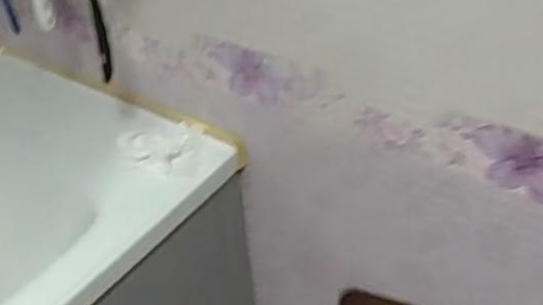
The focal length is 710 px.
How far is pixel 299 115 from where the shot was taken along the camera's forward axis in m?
0.766

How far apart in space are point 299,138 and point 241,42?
0.124m

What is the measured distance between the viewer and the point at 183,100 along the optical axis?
86.7 centimetres

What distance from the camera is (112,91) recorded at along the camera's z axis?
93.5 cm

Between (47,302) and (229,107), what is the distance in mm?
297

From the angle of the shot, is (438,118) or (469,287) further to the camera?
(469,287)

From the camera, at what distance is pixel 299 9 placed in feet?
2.260

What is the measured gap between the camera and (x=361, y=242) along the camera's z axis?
832 millimetres

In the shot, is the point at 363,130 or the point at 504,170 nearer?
the point at 504,170

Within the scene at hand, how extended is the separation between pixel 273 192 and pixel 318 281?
0.137m

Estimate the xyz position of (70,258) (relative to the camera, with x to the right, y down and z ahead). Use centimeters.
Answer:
(-21.5, 11.3, 74.8)

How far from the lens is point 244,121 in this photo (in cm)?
82.6

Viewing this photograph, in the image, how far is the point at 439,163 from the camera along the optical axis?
2.289 feet

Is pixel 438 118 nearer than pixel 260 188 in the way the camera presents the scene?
Yes

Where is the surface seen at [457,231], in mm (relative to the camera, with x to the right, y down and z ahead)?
(187, 79, 728)

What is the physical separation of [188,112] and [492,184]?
0.374 m

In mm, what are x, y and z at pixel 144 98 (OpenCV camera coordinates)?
(-166, -71, 918)

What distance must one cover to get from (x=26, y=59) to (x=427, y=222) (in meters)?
0.615

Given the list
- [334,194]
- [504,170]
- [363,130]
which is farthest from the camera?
[334,194]

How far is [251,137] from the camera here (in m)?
0.836

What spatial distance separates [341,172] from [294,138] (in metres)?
0.065

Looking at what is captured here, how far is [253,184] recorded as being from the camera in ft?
2.873

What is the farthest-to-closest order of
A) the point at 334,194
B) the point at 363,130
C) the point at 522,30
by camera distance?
the point at 334,194 > the point at 363,130 > the point at 522,30
